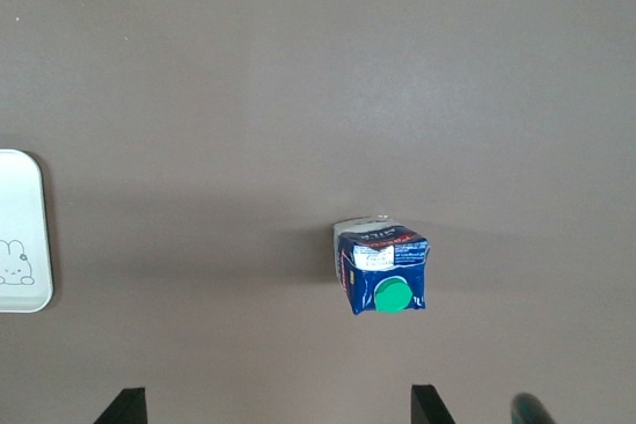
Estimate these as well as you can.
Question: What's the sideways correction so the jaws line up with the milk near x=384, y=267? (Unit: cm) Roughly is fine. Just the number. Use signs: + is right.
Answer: 8

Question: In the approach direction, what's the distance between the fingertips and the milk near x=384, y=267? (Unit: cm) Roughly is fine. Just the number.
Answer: 23

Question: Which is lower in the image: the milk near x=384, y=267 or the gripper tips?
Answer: the gripper tips

